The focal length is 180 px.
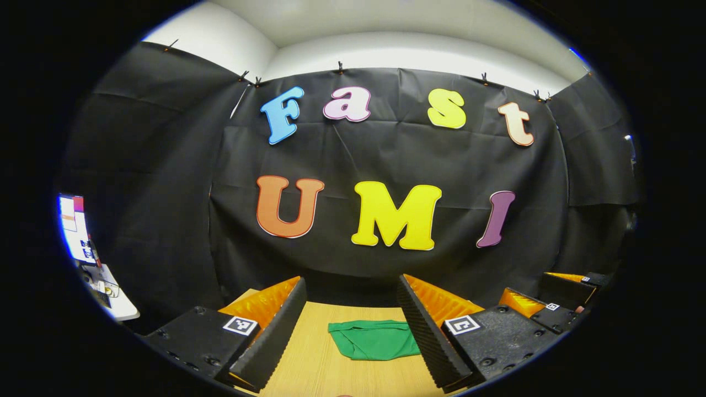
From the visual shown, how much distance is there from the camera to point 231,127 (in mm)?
621

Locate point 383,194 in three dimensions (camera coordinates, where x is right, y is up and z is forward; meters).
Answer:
(0.104, 0.018, 0.580)

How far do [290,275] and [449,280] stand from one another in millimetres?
654

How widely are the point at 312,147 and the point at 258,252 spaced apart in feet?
1.74

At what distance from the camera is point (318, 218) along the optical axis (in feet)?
2.01

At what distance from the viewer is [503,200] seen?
0.52 metres

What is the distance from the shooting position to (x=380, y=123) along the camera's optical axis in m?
0.58

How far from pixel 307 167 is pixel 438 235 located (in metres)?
0.55

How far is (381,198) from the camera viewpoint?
1.905ft

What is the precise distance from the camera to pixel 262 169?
2.057 ft

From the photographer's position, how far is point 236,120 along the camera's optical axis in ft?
2.04

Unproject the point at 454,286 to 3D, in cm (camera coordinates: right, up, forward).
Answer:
(43.8, -42.1, 57.8)

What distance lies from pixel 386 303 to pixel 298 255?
43.1cm

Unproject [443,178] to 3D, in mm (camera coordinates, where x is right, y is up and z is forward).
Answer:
(321, 83, 558)

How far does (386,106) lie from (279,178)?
515 millimetres

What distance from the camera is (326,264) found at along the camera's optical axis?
61.4 cm

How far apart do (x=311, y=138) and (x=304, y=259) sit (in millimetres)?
524

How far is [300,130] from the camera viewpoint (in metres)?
0.62
